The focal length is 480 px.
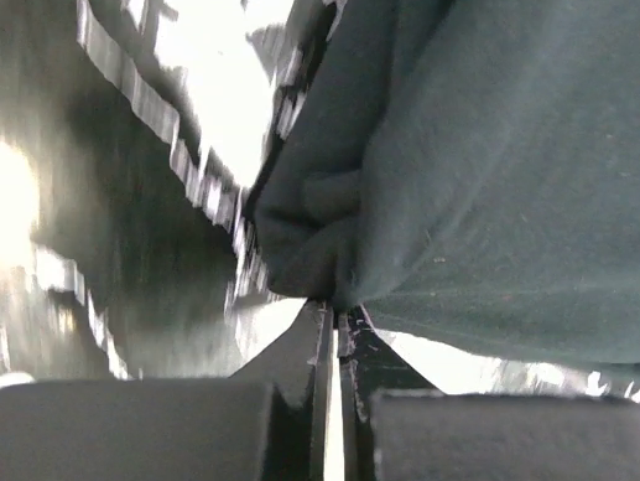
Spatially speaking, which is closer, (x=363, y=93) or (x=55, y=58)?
(x=55, y=58)

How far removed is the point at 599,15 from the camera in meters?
0.140

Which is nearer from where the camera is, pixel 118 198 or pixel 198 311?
pixel 118 198

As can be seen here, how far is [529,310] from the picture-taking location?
7.24 inches

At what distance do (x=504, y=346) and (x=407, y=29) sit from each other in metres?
0.128

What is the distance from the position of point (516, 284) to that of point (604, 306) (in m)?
0.058

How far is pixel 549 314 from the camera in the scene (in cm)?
18.9

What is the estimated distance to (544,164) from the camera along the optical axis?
0.161m

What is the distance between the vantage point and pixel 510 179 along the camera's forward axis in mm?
157

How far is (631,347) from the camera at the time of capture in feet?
0.728

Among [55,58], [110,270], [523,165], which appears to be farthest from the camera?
[523,165]

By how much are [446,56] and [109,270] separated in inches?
4.17

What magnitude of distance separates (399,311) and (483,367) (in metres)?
0.065

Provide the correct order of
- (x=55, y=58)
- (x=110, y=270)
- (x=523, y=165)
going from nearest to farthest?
1. (x=55, y=58)
2. (x=110, y=270)
3. (x=523, y=165)

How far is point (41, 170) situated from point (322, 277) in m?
0.073

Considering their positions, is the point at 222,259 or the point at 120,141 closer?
the point at 120,141

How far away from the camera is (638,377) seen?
24.7 cm

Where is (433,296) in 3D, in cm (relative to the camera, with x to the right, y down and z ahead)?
(3.8, 1.9, 16.1)

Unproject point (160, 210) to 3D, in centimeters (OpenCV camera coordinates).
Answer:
(-4.1, -0.8, 12.7)

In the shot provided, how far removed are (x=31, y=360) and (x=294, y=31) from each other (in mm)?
109

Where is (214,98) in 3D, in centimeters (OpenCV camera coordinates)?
(-2.6, -3.5, 12.1)

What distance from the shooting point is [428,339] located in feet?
0.571

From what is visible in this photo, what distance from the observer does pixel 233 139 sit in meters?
0.127
